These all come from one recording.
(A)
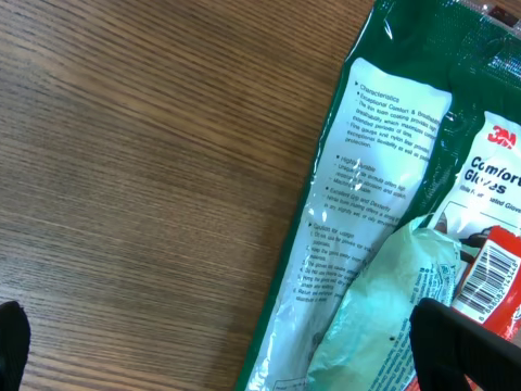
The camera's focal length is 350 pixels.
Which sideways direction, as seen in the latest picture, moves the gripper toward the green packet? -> right
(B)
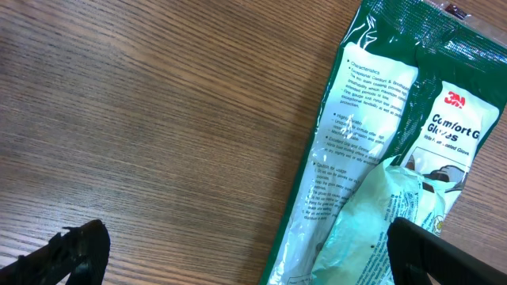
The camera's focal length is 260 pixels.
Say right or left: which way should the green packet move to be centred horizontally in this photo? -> left
